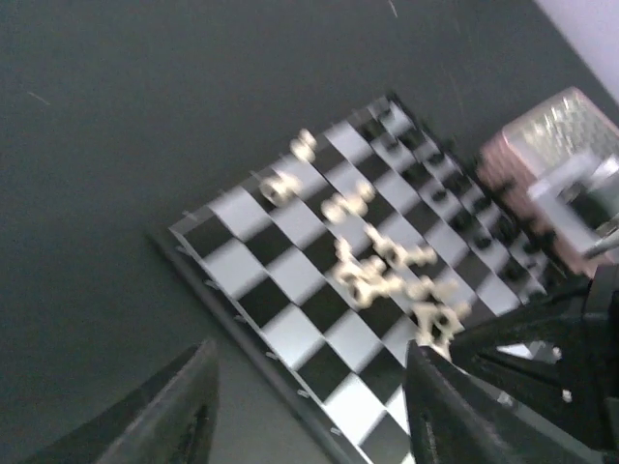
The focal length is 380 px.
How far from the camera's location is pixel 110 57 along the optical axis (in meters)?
0.338

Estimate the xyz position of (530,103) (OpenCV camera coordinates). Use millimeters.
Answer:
(289, -172, 494)

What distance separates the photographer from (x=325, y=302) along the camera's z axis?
0.278 m

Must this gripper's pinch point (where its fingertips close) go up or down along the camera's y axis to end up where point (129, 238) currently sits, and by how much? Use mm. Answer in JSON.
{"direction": "up", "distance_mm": 30}

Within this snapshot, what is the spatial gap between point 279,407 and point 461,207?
23.9 centimetres

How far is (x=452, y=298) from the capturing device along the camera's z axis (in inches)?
12.24

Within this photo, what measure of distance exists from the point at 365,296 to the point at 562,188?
14.8 centimetres

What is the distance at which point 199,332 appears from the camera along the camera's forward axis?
0.261 meters

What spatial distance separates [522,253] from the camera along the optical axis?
0.353 m

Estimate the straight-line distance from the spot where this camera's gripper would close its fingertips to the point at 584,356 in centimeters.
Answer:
13.2

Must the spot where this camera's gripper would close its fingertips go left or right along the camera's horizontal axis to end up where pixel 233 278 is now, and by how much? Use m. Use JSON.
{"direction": "left", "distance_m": 0.055}

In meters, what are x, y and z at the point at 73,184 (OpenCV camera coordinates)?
(-0.177, -0.038, 0.280)

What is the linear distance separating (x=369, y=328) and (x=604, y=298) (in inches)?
5.89

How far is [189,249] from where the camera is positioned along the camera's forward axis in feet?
0.875

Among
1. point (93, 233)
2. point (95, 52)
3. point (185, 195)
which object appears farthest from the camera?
point (95, 52)

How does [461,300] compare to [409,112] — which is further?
[409,112]

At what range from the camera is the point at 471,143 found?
0.424m

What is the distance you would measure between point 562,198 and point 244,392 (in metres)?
0.214

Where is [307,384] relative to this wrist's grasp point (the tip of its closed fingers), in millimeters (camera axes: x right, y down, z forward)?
(-3, 66, 155)

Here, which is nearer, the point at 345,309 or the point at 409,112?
the point at 345,309

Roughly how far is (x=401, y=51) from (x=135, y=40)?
0.299m

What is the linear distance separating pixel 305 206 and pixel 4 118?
0.240 meters

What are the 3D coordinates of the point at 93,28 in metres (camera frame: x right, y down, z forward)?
(-0.201, -0.190, 0.346)

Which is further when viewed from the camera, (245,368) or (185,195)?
(185,195)

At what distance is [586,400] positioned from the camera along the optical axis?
0.534ft

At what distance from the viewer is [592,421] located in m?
0.163

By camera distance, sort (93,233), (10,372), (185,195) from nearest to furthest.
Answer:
(10,372) → (93,233) → (185,195)
